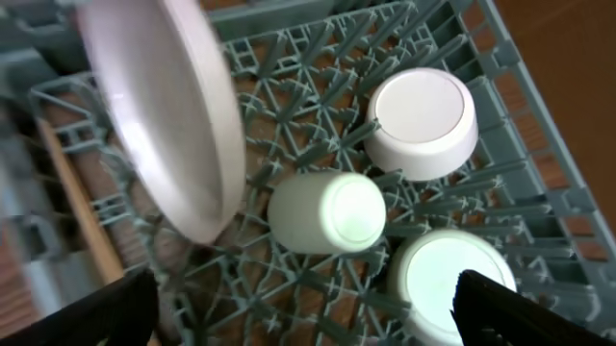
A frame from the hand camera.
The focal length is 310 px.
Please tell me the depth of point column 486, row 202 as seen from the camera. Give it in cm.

39.9 cm

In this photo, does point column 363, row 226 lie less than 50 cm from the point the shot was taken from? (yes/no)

yes

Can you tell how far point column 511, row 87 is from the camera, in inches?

14.3 in

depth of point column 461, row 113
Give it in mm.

285 mm

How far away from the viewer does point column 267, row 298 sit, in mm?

301 mm

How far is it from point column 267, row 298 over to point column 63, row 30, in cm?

27.7 cm

